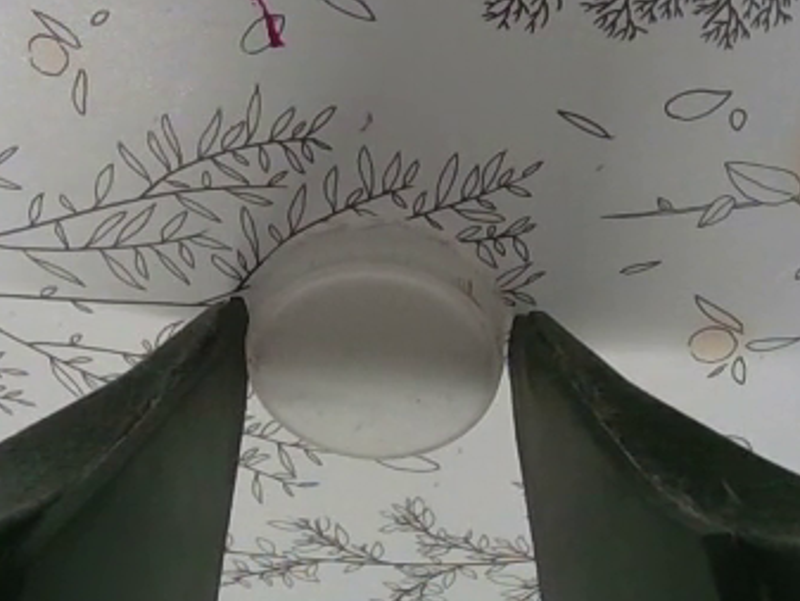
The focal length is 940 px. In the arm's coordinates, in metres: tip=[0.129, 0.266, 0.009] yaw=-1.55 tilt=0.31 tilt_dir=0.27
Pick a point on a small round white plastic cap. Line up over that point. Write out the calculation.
Small round white plastic cap: at (373, 345)
Going straight down, the gripper lands at: (375, 325)
Error right in the picture ≈ 0.000 m
Error up in the picture ≈ 0.006 m, ignoring height (the point only appears below the landing spot because of the viewpoint)
Picture right, in the arm's axes = (cos(yaw), sin(yaw)) = (cos(-1.55), sin(-1.55)) = (0.021, -1.000)
Picture up, in the arm's axes = (-sin(yaw), cos(yaw)) = (1.000, 0.021)
Move = error right × picture right + error up × picture up = 0.000 × (0.021, -1.000) + 0.006 × (1.000, 0.021) = (0.006, 0.000) m
New position = tip + move = (0.129, 0.266) + (0.006, 0.000) = (0.135, 0.266) m
Distance to move = √(0.006² + 0.000²) = 0.006 m
Already lined up (within 0.02 m)? 0.006 < 0.02, so yes
